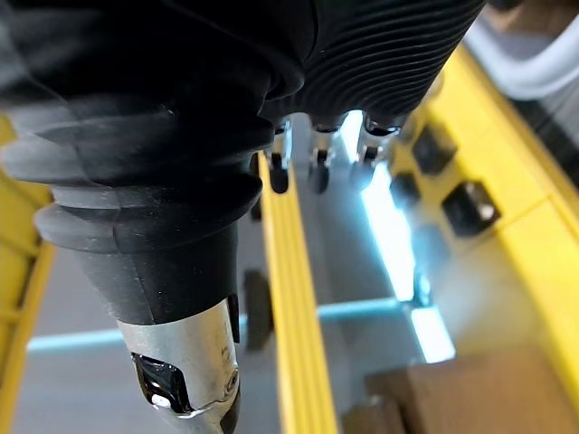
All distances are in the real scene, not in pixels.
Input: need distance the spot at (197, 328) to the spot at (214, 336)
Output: 0.8 cm
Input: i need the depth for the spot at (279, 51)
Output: 5.3 cm
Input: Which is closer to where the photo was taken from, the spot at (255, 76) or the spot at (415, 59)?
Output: the spot at (255, 76)
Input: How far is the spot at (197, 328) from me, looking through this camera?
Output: 7.5 cm
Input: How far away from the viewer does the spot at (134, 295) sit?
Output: 6.5 cm
